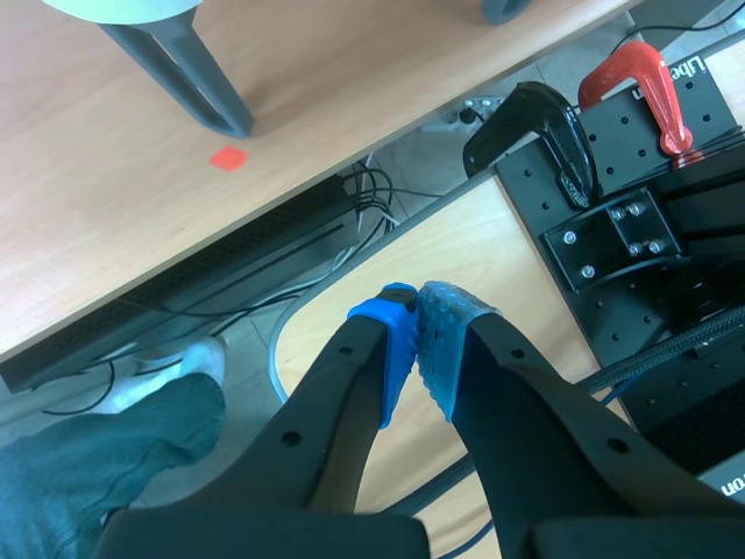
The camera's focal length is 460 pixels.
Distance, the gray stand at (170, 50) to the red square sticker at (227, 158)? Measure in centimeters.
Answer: 15.7
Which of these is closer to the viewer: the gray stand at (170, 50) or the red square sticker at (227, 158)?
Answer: gray stand
